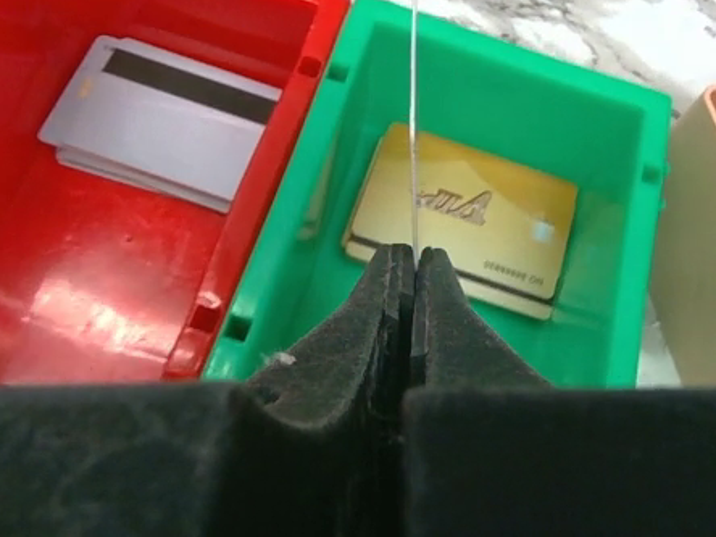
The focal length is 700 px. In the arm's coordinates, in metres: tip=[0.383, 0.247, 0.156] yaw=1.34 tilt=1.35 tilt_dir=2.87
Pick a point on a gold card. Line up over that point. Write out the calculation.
Gold card: pixel (497, 208)
Going straight down, the gripper lands at: (373, 382)
Offset right in the image ≈ 0.047 m
Offset up in the image ≈ 0.070 m
Image right, in the arm's axes = (cos(yaw), sin(yaw)) = (cos(1.34), sin(1.34)) = (0.229, 0.973)
Image up, in the arm's axes = (-sin(yaw), cos(yaw)) = (-0.973, 0.229)
Move = offset right × image right + offset up × image up = 0.047 × (0.229, 0.973) + 0.070 × (-0.973, 0.229) = (-0.057, 0.062) m
Target = tip + move = (0.383, 0.247) + (-0.057, 0.062) = (0.326, 0.309) m
Length of the move = √((-0.057)² + 0.062²) = 0.084 m
Already lined up (within 0.02 m)? 0.084 ≥ 0.02, so no
